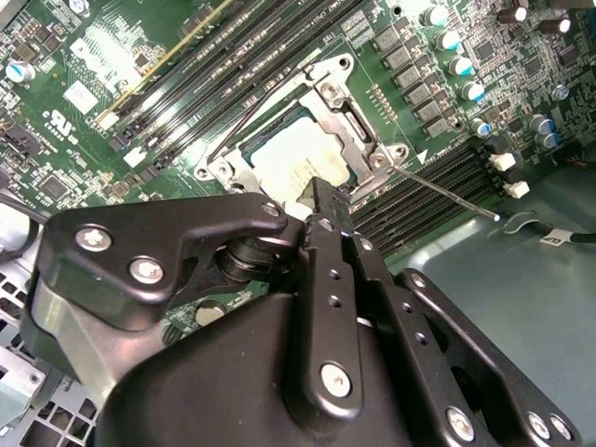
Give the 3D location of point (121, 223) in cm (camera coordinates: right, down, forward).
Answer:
(-3.8, 0.0, 7.9)

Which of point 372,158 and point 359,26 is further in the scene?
point 372,158

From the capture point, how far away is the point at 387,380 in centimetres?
7.8

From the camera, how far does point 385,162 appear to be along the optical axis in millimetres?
198

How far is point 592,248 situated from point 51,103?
10.67 inches

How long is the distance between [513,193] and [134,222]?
190mm

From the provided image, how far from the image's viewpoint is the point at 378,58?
0.582 feet

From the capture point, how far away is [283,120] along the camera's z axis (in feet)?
0.615

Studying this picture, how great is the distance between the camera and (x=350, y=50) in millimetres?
176

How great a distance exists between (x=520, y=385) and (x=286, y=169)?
0.141m

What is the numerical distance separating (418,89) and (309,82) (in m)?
0.054

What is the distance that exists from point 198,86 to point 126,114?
4.1 cm

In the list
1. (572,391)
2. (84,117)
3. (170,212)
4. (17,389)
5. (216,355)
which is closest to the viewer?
(216,355)

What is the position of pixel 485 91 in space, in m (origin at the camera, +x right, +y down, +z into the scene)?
(0.096, -0.066, 0.186)

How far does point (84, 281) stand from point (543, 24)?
211 millimetres

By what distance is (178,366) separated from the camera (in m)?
0.062

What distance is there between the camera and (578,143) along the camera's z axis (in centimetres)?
20.0

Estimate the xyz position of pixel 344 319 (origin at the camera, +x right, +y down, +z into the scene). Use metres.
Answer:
(0.010, 0.021, 0.079)

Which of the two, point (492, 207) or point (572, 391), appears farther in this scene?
point (492, 207)

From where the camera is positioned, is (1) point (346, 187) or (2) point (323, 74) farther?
(1) point (346, 187)

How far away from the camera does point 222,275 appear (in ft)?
0.371

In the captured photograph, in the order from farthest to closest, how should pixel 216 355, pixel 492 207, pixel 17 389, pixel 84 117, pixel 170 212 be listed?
pixel 492 207
pixel 84 117
pixel 17 389
pixel 170 212
pixel 216 355

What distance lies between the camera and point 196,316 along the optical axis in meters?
0.248
